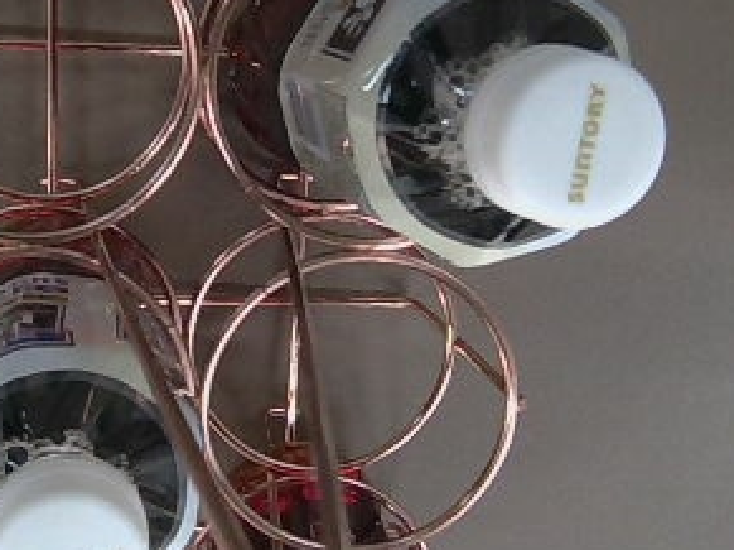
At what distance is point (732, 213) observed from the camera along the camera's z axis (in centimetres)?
44.0

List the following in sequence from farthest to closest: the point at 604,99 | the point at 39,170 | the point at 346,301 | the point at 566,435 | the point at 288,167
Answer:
1. the point at 566,435
2. the point at 346,301
3. the point at 39,170
4. the point at 288,167
5. the point at 604,99

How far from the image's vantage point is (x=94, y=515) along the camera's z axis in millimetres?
207

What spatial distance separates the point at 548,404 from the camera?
0.45 m

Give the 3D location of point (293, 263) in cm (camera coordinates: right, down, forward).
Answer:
(-2.6, -0.4, 41.5)

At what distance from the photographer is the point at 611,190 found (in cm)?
20.5

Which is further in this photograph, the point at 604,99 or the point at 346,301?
the point at 346,301

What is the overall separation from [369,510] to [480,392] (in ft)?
0.20

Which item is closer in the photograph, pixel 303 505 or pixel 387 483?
pixel 303 505

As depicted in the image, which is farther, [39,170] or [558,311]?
[558,311]

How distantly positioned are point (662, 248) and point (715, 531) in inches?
4.59

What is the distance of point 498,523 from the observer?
461 millimetres

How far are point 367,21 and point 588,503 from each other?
0.26 meters

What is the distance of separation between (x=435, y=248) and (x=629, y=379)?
226mm

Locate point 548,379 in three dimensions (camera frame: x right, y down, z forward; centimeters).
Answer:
(6.6, 3.9, 44.8)

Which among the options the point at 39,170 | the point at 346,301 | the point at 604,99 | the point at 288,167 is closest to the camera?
the point at 604,99

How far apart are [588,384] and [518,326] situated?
36mm

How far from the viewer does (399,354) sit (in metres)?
0.44

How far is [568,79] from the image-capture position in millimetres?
199

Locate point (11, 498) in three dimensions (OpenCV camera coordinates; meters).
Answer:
(-0.065, 0.041, 0.208)

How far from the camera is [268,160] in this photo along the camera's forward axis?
0.38m

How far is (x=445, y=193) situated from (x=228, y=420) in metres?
0.22

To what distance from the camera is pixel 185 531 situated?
24.9cm
